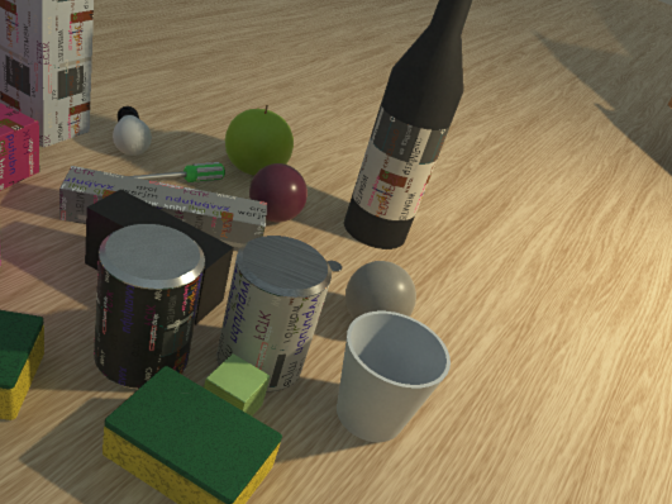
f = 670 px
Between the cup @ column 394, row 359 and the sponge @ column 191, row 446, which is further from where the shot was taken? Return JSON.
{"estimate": "cup"}

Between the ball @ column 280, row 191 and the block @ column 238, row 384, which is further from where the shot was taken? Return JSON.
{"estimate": "ball"}

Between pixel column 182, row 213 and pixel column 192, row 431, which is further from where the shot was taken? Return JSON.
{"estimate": "pixel column 182, row 213"}

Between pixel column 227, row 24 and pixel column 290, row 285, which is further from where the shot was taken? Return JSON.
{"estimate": "pixel column 227, row 24"}

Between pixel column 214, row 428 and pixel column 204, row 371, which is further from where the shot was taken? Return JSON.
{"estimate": "pixel column 204, row 371"}

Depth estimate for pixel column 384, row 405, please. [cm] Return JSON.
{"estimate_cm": 49.1}

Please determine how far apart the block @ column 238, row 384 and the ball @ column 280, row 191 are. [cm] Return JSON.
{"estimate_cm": 26.7}

